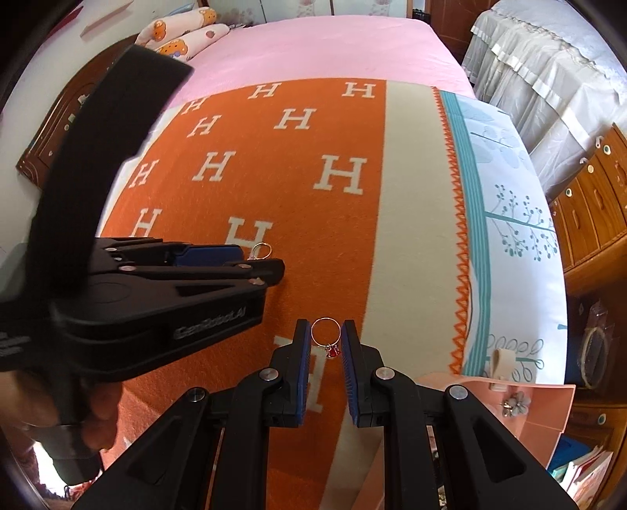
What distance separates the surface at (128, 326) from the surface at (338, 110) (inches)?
12.0 inches.
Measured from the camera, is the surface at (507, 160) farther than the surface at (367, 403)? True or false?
True.
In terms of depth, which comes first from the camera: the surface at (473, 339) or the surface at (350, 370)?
The surface at (350, 370).
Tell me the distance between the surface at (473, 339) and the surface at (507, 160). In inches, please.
8.8 inches.
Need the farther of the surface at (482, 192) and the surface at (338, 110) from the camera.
The surface at (338, 110).
